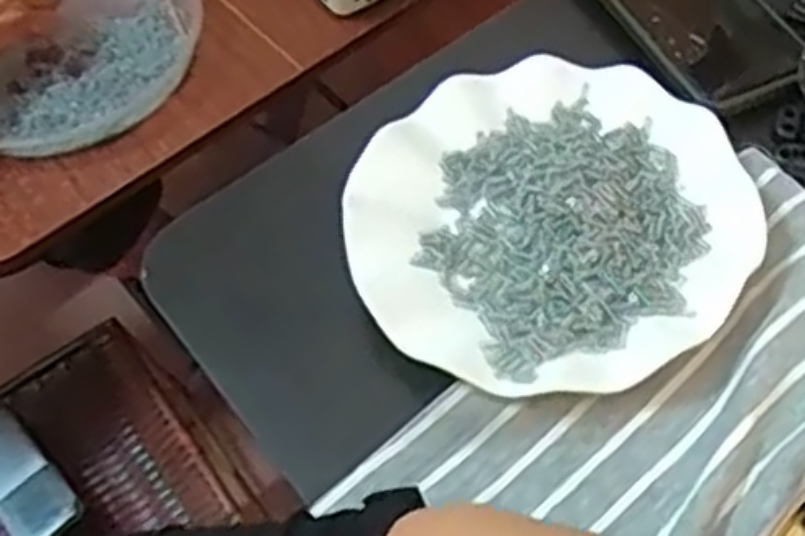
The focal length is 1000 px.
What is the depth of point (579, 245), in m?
0.459
